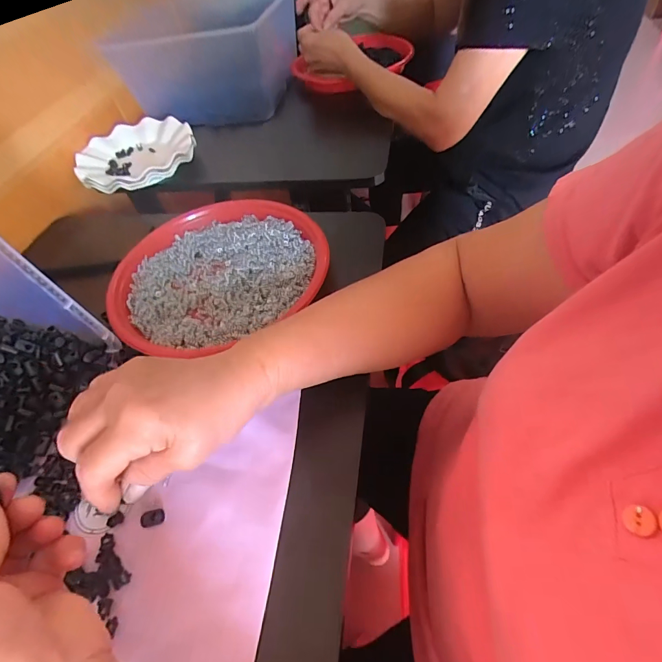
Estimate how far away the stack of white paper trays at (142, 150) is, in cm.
58.4
